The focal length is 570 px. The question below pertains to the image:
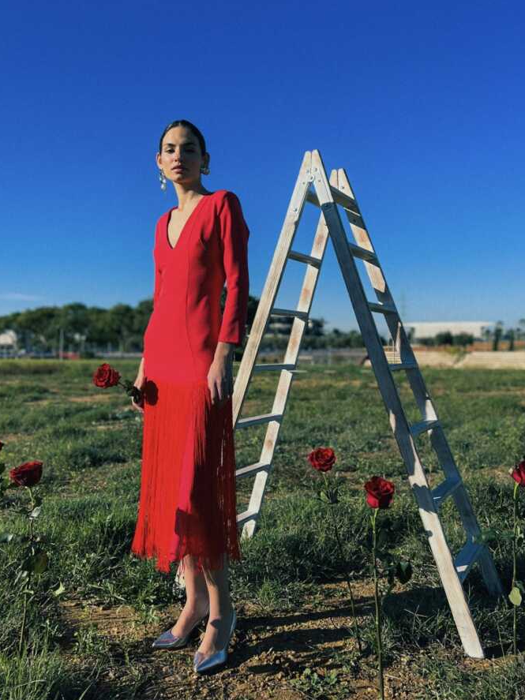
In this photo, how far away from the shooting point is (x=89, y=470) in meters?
5.92

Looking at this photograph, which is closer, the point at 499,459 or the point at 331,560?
the point at 331,560

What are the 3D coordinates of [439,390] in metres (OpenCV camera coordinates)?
(4.98, 1.12, 16.33)

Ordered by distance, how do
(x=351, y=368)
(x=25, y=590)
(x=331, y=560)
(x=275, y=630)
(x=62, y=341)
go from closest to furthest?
(x=25, y=590), (x=275, y=630), (x=331, y=560), (x=351, y=368), (x=62, y=341)

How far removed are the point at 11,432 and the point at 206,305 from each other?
7.16 metres

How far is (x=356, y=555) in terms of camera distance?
3.41 m

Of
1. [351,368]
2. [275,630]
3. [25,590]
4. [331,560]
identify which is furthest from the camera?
[351,368]

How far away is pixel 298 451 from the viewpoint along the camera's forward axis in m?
6.57

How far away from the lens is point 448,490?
2.70m

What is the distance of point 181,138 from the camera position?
232 centimetres

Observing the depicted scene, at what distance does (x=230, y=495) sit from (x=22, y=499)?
10.2 ft

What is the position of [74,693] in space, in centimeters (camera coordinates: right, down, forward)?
(-65, 119, 203)

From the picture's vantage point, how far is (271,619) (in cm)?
276

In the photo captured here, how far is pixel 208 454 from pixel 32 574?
82cm

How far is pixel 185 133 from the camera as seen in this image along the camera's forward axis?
2333 millimetres

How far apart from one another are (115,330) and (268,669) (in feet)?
256

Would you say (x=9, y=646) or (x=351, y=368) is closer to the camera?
(x=9, y=646)

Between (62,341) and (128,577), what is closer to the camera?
(128,577)

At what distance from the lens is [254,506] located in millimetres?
3660

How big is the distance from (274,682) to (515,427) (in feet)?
21.8

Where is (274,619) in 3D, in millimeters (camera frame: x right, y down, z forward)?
(54, 1260, 2749)

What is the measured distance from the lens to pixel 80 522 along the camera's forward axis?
3536mm

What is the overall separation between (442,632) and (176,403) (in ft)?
5.05
